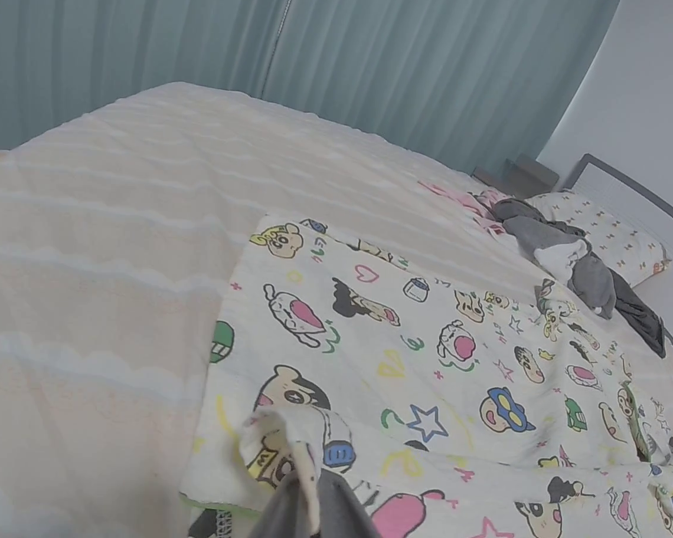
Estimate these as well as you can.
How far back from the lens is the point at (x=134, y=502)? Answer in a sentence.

That's 8.0 cm.

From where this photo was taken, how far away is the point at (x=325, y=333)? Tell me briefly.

Looks like 19.9 cm.

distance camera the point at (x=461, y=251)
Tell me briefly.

45.5 cm, roughly.

